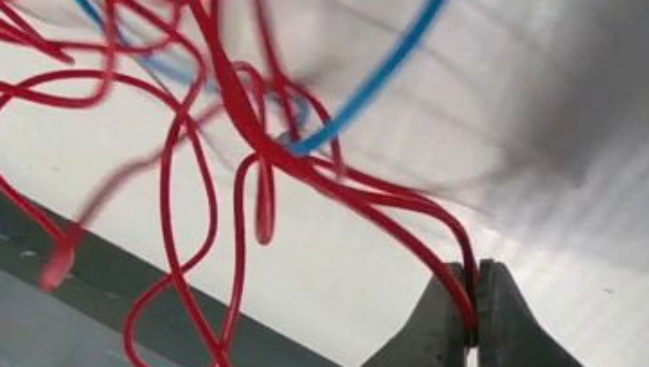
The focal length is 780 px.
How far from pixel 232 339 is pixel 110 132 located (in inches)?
5.00

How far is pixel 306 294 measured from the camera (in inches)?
9.57

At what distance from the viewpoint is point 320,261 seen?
8.54 inches

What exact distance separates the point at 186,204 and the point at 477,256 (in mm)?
95

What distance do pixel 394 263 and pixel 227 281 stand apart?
89 millimetres

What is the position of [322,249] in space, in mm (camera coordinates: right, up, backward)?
(0, -17, -211)

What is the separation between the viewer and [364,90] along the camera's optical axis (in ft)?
0.47

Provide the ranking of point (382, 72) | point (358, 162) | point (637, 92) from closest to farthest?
point (637, 92) → point (382, 72) → point (358, 162)

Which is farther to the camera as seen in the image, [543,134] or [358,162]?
[358,162]

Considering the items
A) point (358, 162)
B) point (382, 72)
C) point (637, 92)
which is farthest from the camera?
point (358, 162)

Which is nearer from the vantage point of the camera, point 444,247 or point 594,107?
point 594,107

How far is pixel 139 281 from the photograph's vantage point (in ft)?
1.06

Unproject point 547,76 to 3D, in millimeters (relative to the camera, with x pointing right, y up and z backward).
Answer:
(35, 17, -116)

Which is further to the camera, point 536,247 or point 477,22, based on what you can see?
point 536,247

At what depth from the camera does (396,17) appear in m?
0.12

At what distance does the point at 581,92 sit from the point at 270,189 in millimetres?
98

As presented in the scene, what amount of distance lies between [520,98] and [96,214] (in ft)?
0.63

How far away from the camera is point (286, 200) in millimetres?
198

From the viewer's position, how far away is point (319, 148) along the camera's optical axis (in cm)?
16.6

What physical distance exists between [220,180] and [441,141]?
81 millimetres

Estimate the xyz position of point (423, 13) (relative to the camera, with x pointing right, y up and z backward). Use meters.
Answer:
(0.016, 0.026, -0.120)

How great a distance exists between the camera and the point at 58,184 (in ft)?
0.90

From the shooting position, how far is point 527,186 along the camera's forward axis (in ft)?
0.46
